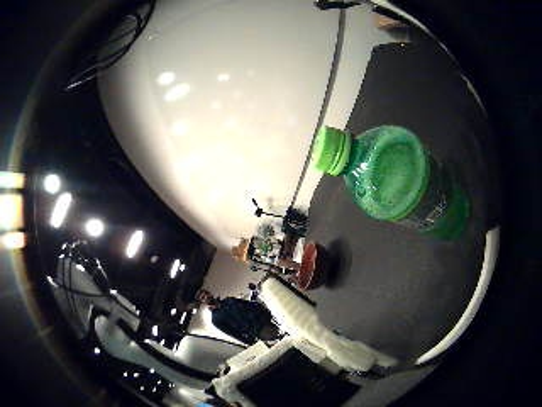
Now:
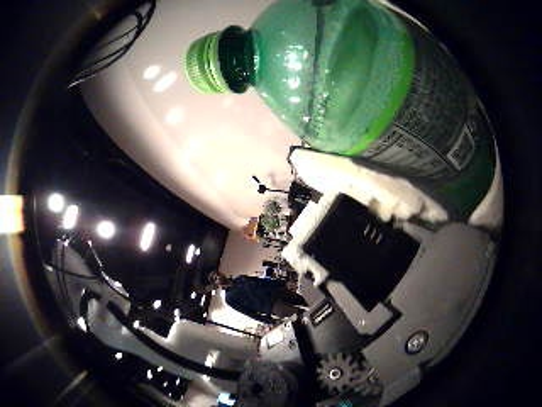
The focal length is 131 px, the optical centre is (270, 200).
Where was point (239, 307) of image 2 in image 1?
[226, 329]
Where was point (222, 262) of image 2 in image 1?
[206, 280]
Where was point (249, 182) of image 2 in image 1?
[248, 204]
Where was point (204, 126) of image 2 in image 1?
[211, 145]
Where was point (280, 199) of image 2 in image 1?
[274, 223]
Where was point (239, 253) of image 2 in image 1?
[225, 273]
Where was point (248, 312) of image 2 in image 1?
[234, 335]
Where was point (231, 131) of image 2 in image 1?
[237, 154]
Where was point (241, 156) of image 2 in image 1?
[242, 179]
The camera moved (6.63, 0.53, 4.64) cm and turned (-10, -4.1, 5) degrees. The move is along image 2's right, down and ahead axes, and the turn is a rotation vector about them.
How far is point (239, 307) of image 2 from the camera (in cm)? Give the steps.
Same point in image 1: (226, 329)
Lens distortion: too large to triangulate
Depth ≈ 125.6 cm
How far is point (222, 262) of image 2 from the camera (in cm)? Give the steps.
Same point in image 1: (206, 280)
Lens distortion: too large to triangulate
Depth ≈ 572.0 cm
